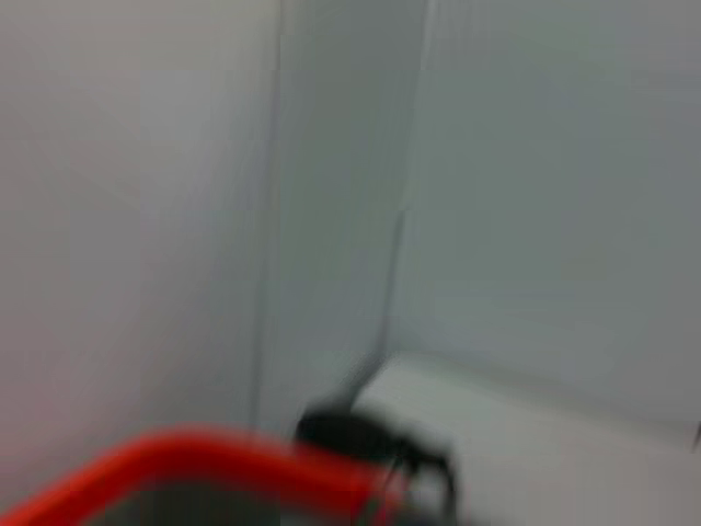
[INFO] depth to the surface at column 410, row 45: 707 mm
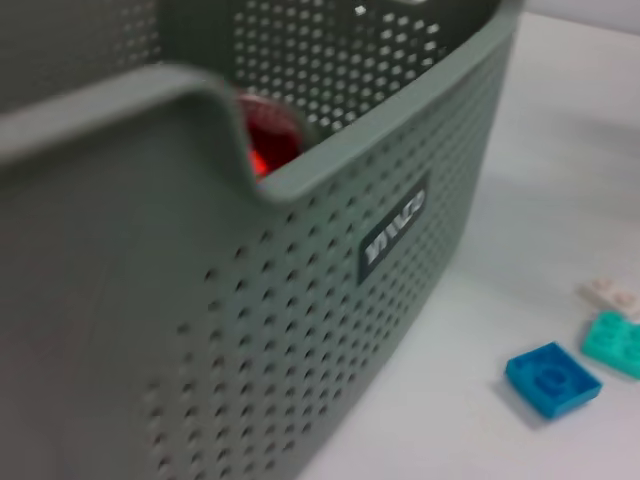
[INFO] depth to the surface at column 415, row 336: 328 mm
